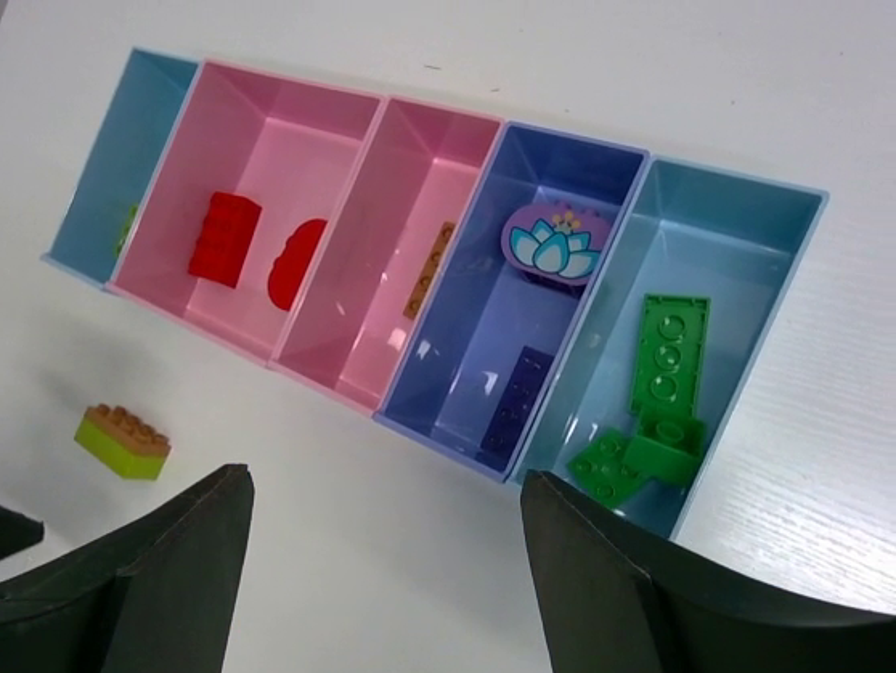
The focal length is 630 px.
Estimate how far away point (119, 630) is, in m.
0.079
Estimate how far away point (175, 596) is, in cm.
9.9
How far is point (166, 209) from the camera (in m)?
0.433
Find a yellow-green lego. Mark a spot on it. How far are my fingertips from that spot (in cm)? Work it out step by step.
Where the fingertips would meet: at (381, 485), depth: about 14.9 cm
Yellow-green lego: at (130, 466), depth: about 44.7 cm
Forward = object depth - fingertip depth = 44.7 - 14.9 = 29.8 cm
Right of the fingertips: about -18.4 cm
Down from the fingertips: about 3.0 cm
Total distance = sqrt(forward^2 + right^2 + down^2) = sqrt(29.8^2 + (-18.4)^2 + 3.0^2) = 35.2 cm
